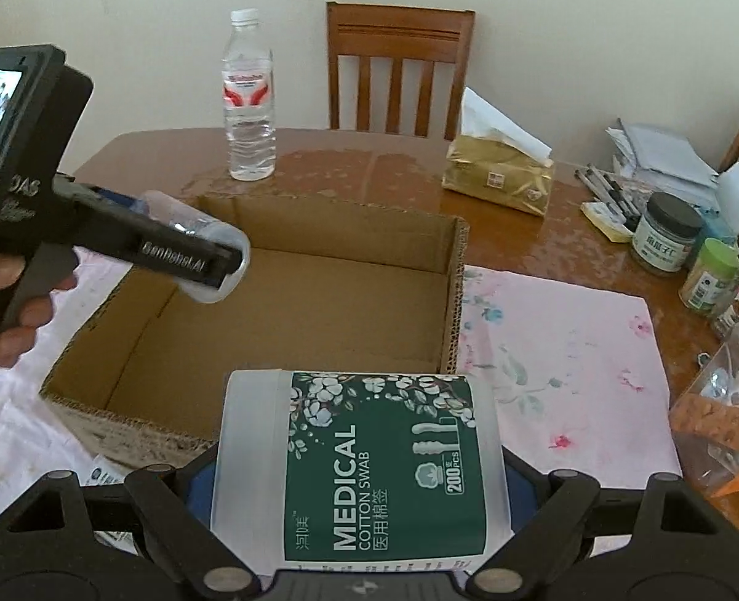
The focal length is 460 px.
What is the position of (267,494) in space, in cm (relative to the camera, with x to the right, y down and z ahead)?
(-2.3, 4.4, 9.6)

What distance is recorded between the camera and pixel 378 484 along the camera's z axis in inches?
3.90

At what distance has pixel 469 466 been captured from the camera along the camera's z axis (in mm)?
104

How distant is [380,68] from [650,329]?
1.014 metres

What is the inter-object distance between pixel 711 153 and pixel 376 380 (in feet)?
5.138

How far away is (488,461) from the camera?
10.6 centimetres

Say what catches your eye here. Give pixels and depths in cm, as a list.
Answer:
- pink cloth (565, 350): 36.9 cm

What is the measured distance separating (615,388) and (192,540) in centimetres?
36.6

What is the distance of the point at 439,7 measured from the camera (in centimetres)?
101.6

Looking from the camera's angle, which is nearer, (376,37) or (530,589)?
(530,589)

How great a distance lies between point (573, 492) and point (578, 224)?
505 millimetres

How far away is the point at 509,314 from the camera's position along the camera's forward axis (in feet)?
1.301

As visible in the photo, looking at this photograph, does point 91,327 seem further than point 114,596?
Yes

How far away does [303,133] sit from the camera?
0.660 m

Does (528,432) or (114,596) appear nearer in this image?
(114,596)

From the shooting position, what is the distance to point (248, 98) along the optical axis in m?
0.478

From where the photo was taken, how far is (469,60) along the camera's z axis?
111.0 centimetres

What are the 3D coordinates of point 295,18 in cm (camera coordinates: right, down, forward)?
(-20.0, -78.1, 107.9)
